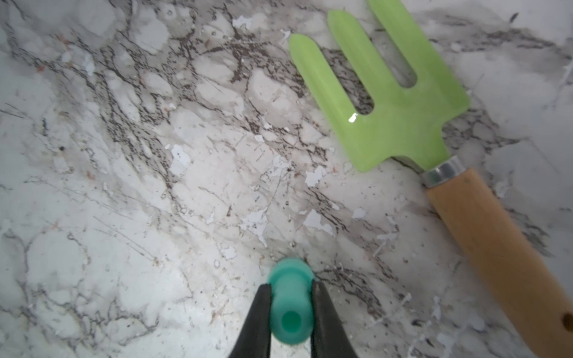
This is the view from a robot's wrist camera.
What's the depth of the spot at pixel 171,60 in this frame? 0.129 m
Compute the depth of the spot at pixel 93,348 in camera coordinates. 0.120 m
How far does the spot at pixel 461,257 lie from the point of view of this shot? 0.110 m
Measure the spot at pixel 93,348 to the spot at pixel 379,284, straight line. 0.169 m
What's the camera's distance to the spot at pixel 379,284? 0.112 m
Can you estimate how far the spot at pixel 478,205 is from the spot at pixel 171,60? 0.180 m
